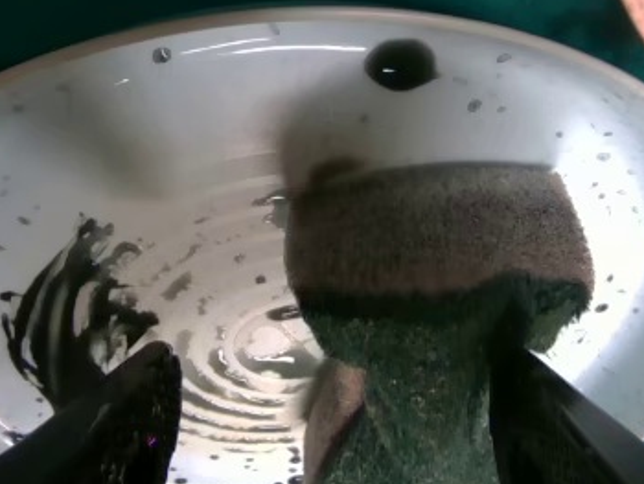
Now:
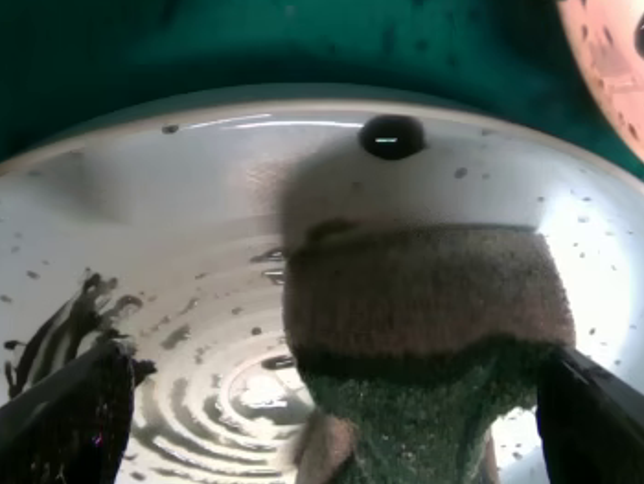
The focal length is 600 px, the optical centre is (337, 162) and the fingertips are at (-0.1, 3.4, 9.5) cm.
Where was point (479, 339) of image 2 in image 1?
[492, 276]
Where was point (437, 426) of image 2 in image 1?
[447, 367]
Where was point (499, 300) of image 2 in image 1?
[513, 238]
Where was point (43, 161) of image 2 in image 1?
[26, 89]
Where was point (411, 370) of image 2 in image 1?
[419, 308]
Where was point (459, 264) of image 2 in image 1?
[470, 201]
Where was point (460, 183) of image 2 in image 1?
[474, 116]
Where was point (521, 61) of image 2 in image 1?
out of view
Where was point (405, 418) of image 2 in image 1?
[413, 359]
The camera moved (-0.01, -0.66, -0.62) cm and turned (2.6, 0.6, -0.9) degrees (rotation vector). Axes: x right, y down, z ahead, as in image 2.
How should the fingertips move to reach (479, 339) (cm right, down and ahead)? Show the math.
Same point in image 1: (492, 276)
Lens distortion: small
Corrected for the turn = (492, 276) rotated by (-2.6, -0.6, 0.9) degrees = (485, 307)
Disparity in y = 307 − 339 = -32 px
Pixels from centre = 307 − 162 = 145 px
Depth = (focal length × move down − pixels from centre × move ahead) / disparity = (600 × (-0.66) − 145 × (-0.62)) / (-32) = (-396 − (-89.9)) / (-32) = -306.1 / (-32) = 9.6 cm
Right of the camera = (x − centre x) × depth / focal length = (479 − 337) × 9.6 / 600 = 2.3 cm
Down from the camera = (y − centre y) × depth / focal length = (339 − 162) × 9.6 / 600 = 2.8 cm
Offset = (right, down, depth) − fingertips = (2.3, 2.8, 9.6) − (-0.1, 3.4, 9.5) = (2.4, -0.6, 0.1) cm
Would closing now pinch that exact spot? maybe
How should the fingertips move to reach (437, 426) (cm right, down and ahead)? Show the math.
Same point in image 1: (447, 367)
Lens distortion: small
Corrected for the turn = (447, 367) rotated by (-2.6, -0.6, 0.9) degrees = (439, 399)
Disparity in y = 399 − 426 = -27 px
Pixels from centre = 399 − 162 = 237 px
Depth = (focal length × move down − pixels from centre × move ahead) / disparity = (600 × (-0.66) − 237 × (-0.62)) / (-27) = (-396 − (-146.94)) / (-27) = -249.06 / (-27) = 9.2 cm
Right of the camera = (x − centre x) × depth / focal length = (437 − 337) × 9.2 / 600 = 1.5 cm
Down from the camera = (y − centre y) × depth / focal length = (426 − 162) × 9.2 / 600 = 4.0 cm
Offset = (right, down, depth) − fingertips = (1.5, 4.0, 9.2) − (-0.1, 3.4, 9.5) = (1.6, 0.6, -0.3) cm
Would closing now pinch that exact spot? yes
